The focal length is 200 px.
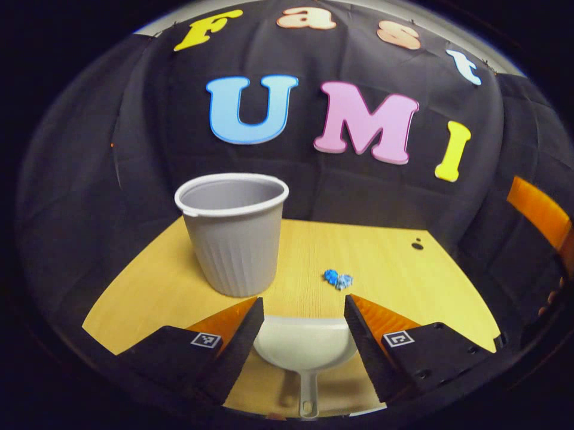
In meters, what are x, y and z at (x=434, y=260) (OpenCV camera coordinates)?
(0.529, 0.186, 0.518)

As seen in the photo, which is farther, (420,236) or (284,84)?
(420,236)

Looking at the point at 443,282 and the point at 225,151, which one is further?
the point at 225,151

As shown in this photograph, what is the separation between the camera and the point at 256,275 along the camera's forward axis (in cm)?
35.7

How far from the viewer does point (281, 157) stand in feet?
2.100

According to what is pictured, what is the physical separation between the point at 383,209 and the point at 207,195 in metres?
0.645

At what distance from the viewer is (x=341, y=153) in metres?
0.597

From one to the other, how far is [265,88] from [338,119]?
26.7 cm

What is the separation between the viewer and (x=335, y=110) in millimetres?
520

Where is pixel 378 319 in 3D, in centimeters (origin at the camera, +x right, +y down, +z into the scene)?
(5.5, 7.3, 9.0)

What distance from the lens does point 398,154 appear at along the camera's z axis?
56.6cm

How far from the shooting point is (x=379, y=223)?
29.24 inches

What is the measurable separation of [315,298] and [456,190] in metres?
0.797

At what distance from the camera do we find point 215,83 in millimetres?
491

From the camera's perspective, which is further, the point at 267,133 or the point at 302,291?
the point at 267,133

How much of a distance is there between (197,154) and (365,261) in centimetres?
74.6

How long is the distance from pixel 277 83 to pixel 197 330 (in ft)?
2.257

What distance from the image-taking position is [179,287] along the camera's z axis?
386 mm

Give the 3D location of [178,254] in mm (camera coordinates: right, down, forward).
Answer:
(-336, 133, 510)

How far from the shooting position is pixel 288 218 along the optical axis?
78.5 cm

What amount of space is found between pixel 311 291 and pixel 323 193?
0.414 m
